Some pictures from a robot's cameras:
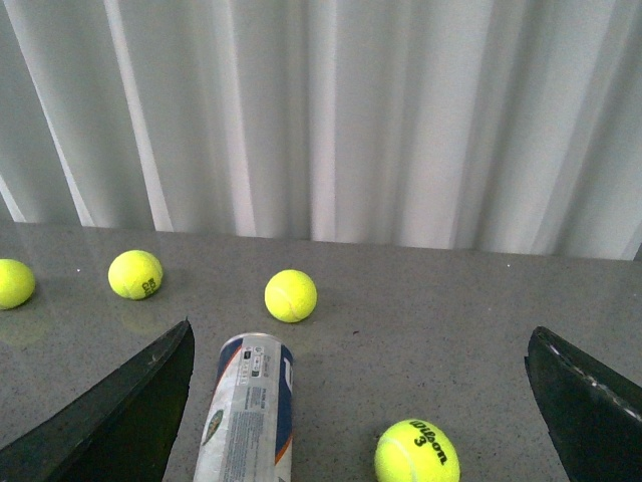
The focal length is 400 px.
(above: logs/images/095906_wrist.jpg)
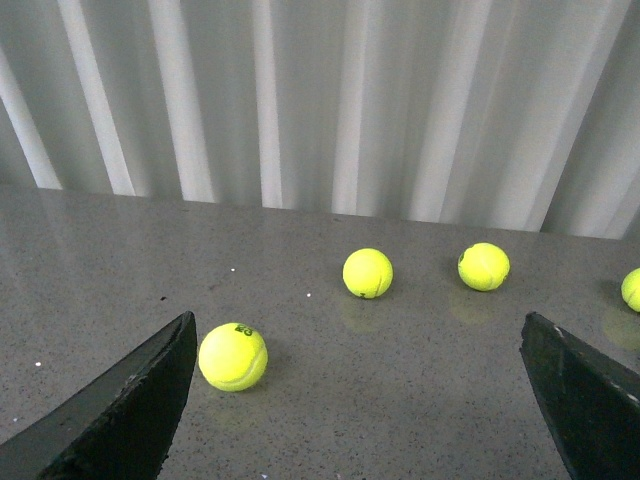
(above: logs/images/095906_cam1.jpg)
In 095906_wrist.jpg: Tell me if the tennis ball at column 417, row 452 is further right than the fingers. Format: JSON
{"answer": true}
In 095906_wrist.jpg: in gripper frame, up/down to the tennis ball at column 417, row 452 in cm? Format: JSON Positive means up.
{"up_cm": -22.1}
